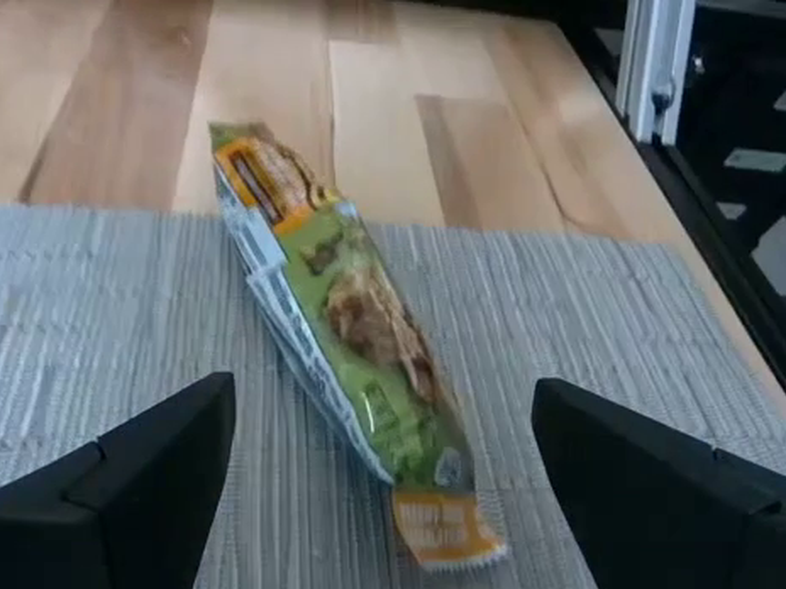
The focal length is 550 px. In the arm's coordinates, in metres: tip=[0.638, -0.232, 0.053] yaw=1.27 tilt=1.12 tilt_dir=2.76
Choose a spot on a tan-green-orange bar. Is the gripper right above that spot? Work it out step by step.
Tan-green-orange bar: pixel (344, 339)
Where the gripper would land: (397, 405)
Offset right in the image ≈ -0.011 m
Offset up in the image ≈ 0.012 m
Image right, in the arm's axes = (cos(yaw), sin(yaw)) = (cos(1.27), sin(1.27)) = (0.296, 0.955)
Image up, in the arm's axes = (-sin(yaw), cos(yaw)) = (-0.955, 0.296)
Move = offset right × image right + offset up × image up = -0.011 × (0.296, 0.955) + 0.012 × (-0.955, 0.296) = (-0.015, -0.007) m
New position = tip + move = (0.638, -0.232) + (-0.015, -0.007) = (0.623, -0.239) m
Length of the move = √((-0.015)² + (-0.007)²) = 0.017 m
Lined up (within 0.02 m)? 0.017 < 0.02, so yes
